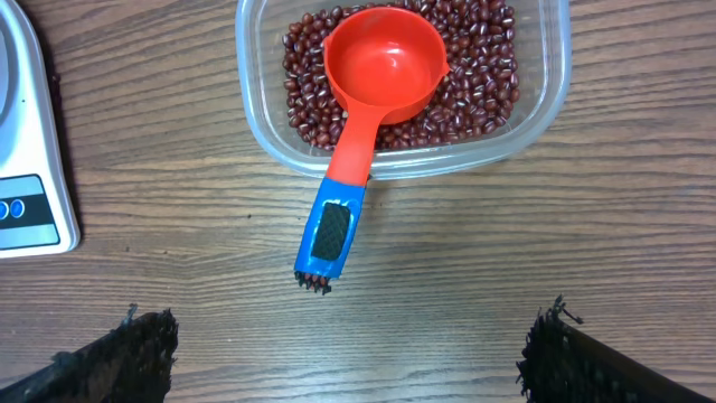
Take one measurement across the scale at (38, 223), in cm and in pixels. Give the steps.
True span ≈ 15.9 cm
Edges: (40, 45), (40, 254)
Apparent span = 254 − 45 = 209 px
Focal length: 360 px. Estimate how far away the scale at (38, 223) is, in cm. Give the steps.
Depth = focal length × true span / apparent span = 360 × 15.9 / 209 = 27.4 cm
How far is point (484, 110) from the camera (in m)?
0.205
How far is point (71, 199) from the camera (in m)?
0.289
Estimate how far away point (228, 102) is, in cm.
26.3
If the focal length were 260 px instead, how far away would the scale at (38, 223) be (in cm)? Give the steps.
Depth = focal length × true span / apparent span = 260 × 15.9 / 209 = 19.8 cm
